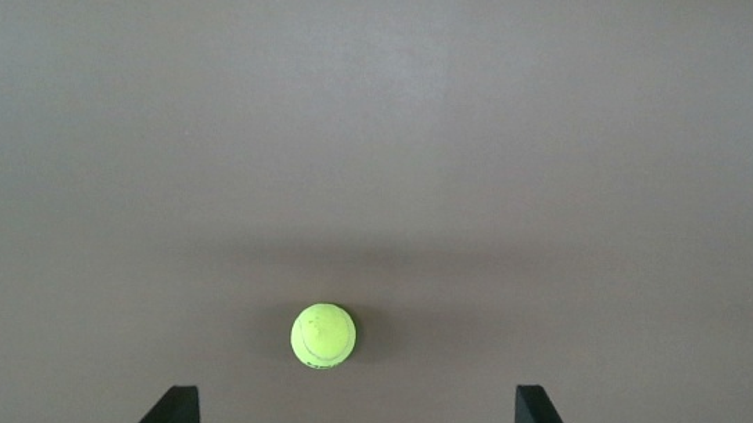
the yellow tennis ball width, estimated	6 cm
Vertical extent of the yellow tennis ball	6 cm
